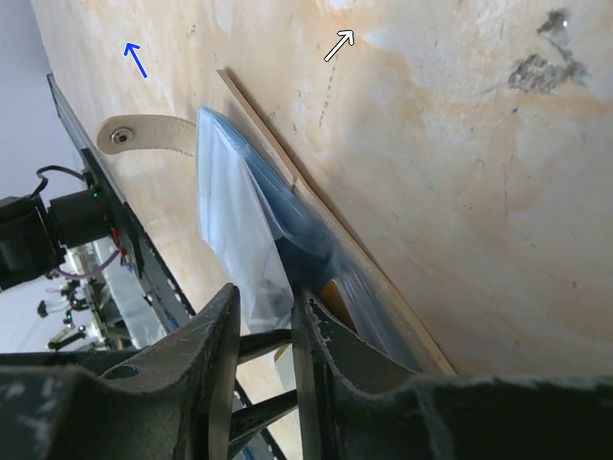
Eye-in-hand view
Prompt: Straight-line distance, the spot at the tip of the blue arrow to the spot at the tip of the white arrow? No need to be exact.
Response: 194 mm

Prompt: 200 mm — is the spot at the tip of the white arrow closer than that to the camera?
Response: yes

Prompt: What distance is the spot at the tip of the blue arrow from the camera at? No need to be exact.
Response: 240 mm

